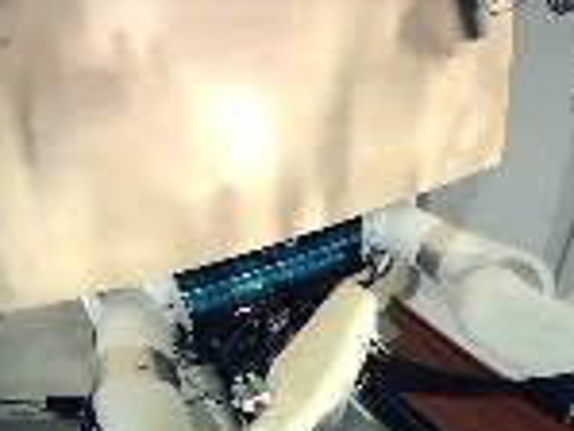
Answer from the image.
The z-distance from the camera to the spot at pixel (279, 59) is 31.2cm.
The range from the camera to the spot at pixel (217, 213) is 36.3cm.
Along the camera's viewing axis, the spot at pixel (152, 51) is 26.1cm out.
